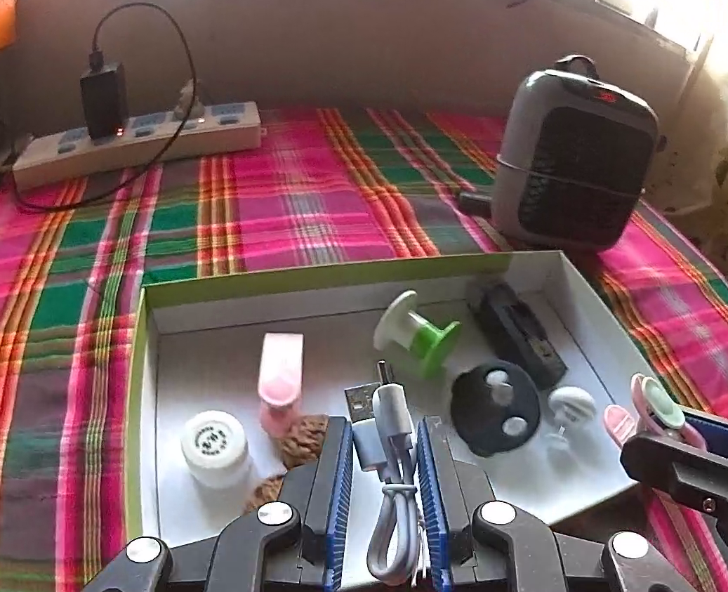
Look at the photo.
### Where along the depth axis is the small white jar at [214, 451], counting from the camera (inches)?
About 5.9 inches.

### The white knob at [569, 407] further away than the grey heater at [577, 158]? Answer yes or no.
No.

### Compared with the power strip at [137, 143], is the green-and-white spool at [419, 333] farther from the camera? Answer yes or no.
No.

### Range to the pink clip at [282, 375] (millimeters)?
About 175 millimeters.

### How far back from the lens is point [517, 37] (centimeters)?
About 49.3 centimeters.

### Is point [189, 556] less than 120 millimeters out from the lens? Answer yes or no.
Yes.

